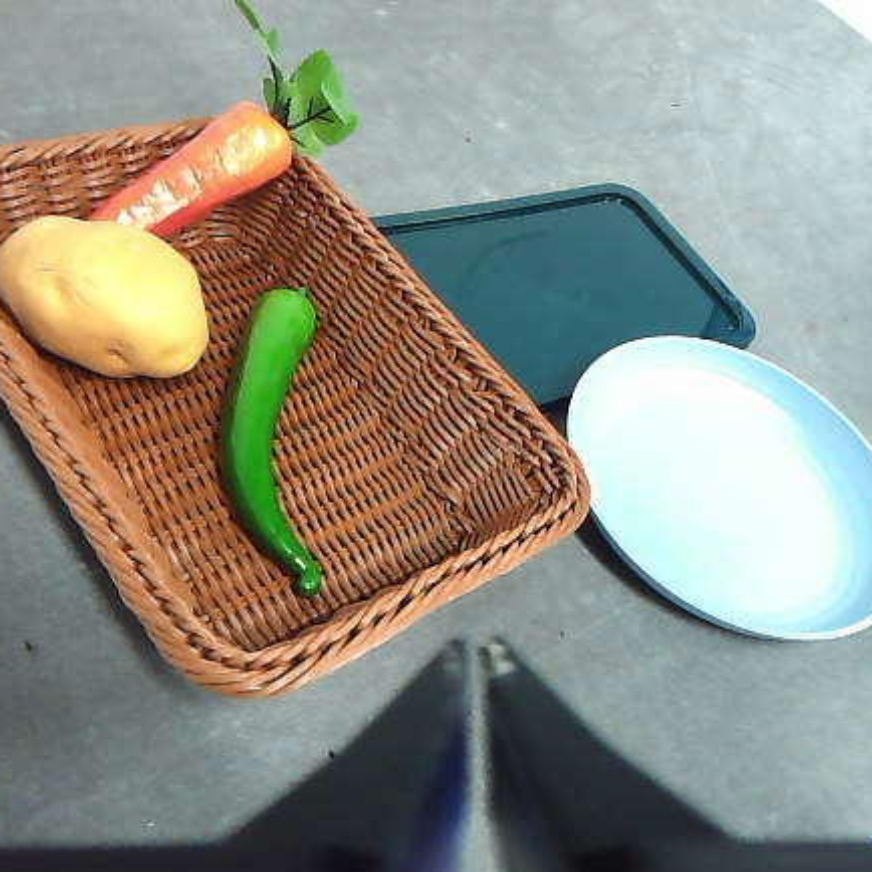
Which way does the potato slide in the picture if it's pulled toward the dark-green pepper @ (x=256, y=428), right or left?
right
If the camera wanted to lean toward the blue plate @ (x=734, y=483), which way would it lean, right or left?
right
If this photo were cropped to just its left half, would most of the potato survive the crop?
yes
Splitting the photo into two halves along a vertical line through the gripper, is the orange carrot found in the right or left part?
left
